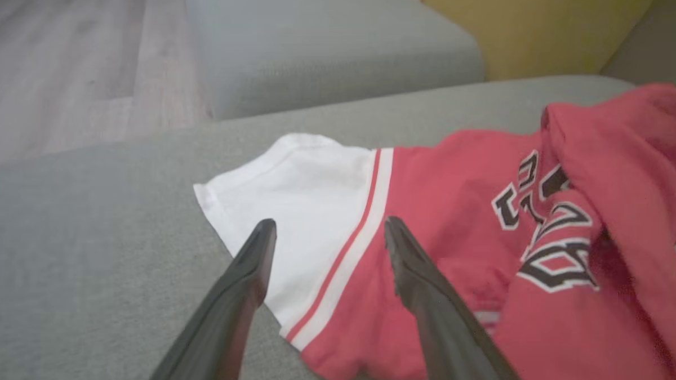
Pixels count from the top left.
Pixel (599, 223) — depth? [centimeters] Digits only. 15.0
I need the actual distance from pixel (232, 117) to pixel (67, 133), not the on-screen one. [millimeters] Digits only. 683
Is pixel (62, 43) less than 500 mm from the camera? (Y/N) N
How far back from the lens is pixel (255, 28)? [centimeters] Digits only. 48.4
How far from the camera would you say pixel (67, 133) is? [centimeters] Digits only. 76.3
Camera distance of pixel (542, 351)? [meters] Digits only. 0.104
